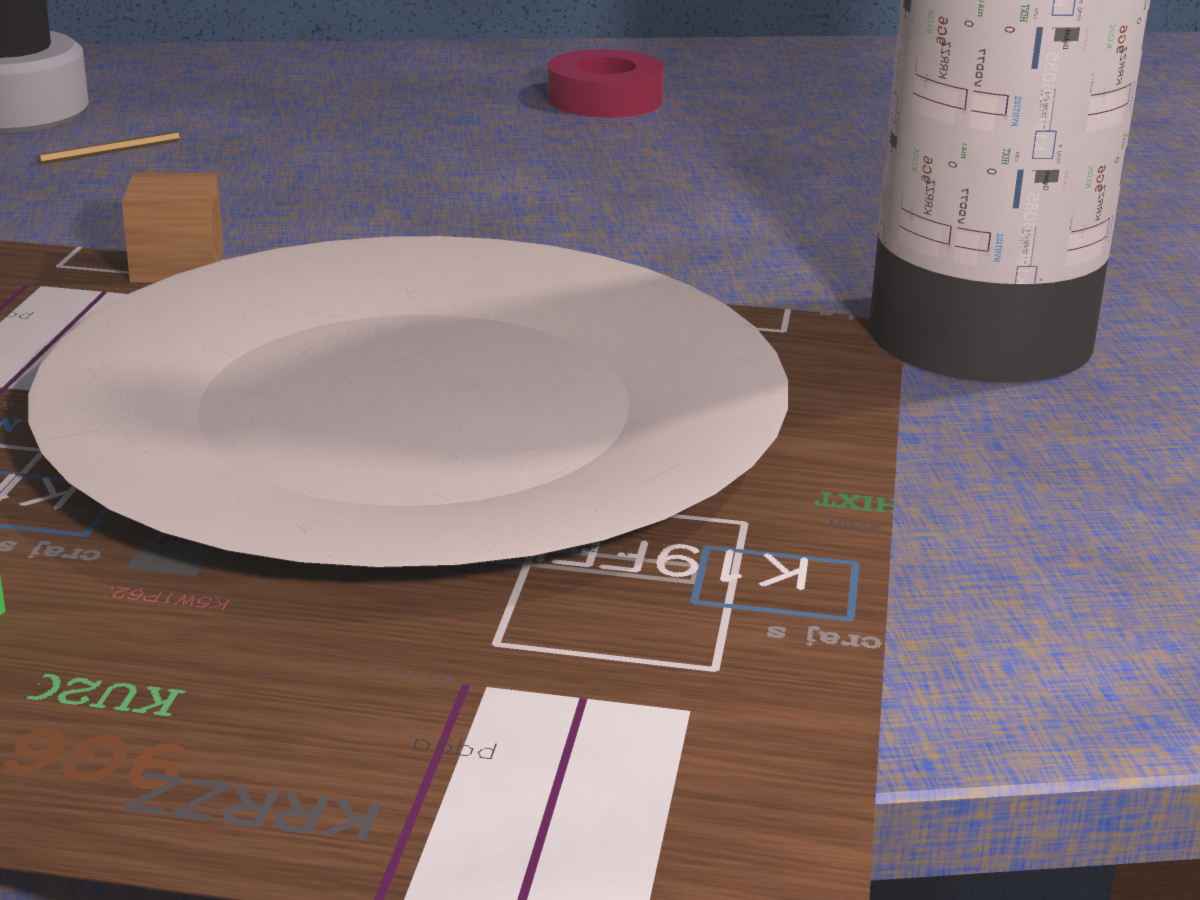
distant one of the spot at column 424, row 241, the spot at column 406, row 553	The spot at column 424, row 241.
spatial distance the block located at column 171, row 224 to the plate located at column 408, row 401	6.2 inches.
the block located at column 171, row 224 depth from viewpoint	29.8 inches.
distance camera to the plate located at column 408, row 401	26.3 inches.
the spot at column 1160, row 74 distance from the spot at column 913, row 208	17.8 inches.
